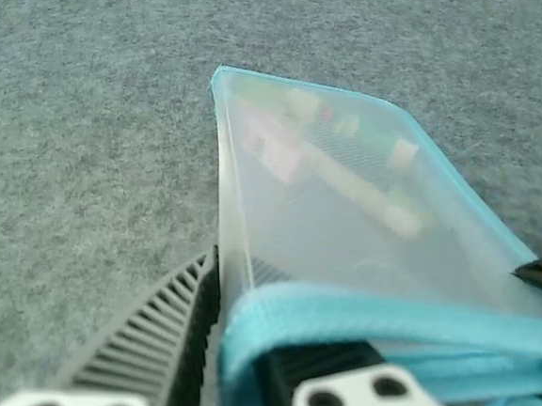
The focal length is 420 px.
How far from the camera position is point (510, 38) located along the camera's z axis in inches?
11.54

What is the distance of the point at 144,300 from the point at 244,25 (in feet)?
0.793

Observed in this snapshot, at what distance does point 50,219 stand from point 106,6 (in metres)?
0.171

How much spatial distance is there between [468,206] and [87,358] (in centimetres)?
17.9

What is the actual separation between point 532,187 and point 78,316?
23.6cm

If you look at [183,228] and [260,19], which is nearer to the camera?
[183,228]

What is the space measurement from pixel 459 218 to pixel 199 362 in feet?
0.483

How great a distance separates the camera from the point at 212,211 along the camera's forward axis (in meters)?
0.218

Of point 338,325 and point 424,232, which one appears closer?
point 338,325

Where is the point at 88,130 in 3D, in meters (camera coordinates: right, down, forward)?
(-0.104, -0.042, 0.243)

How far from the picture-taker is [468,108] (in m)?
0.259

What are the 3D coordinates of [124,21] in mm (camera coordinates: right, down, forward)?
(-101, -125, 293)

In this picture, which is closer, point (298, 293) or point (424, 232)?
point (298, 293)

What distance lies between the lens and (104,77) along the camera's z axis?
0.265 meters

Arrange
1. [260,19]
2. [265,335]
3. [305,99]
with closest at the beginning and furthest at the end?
[265,335] → [305,99] → [260,19]

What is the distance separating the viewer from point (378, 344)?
0.095 m

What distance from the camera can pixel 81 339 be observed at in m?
0.185

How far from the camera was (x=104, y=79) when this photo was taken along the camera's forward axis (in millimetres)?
264

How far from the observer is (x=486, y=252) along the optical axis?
18.8 cm

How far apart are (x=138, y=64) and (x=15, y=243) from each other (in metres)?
0.132

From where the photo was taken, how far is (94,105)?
25.3 centimetres

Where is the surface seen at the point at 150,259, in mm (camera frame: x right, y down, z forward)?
(-58, 27, 204)

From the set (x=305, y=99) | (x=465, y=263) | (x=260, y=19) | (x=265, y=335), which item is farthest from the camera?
(x=260, y=19)
